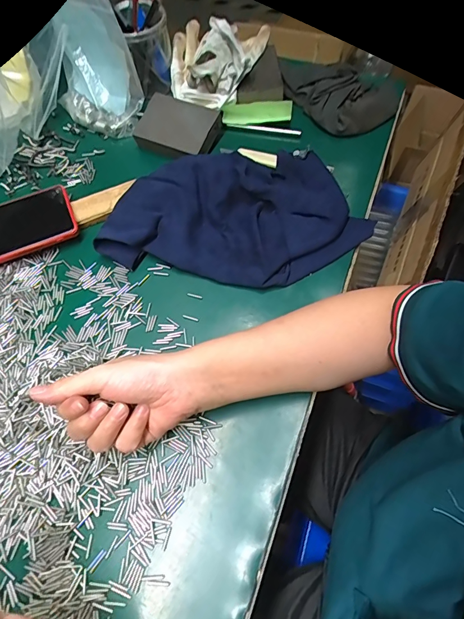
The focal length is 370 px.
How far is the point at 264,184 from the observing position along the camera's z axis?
0.428 meters

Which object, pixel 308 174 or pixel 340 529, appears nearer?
pixel 340 529

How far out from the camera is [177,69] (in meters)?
0.526

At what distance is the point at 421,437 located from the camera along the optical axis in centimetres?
27.9

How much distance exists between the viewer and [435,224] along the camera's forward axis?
0.507 meters

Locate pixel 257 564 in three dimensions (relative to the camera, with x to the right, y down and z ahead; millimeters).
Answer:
(20, 202, 294)

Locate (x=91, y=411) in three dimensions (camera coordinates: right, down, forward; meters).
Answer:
(-0.108, 0.078, 0.286)

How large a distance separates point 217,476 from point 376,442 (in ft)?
0.863

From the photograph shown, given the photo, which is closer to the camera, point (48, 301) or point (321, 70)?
point (48, 301)

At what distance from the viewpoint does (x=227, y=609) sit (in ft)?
0.932

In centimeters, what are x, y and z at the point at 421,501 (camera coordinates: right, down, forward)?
(11.1, 11.2, 21.8)

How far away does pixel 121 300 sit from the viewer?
0.405 meters

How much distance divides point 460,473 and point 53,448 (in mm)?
317

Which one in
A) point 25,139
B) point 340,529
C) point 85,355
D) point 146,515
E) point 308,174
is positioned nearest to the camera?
point 340,529

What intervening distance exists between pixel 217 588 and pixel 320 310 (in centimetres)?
23.7

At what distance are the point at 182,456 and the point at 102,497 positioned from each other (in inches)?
2.96

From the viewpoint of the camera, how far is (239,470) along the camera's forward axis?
327 millimetres

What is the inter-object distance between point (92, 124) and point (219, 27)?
0.714ft

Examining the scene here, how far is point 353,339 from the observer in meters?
0.316

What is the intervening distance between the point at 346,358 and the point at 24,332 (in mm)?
326

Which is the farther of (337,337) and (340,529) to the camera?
(337,337)

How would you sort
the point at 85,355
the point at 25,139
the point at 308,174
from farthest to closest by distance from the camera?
the point at 25,139
the point at 308,174
the point at 85,355

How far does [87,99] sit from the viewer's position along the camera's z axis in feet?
1.709
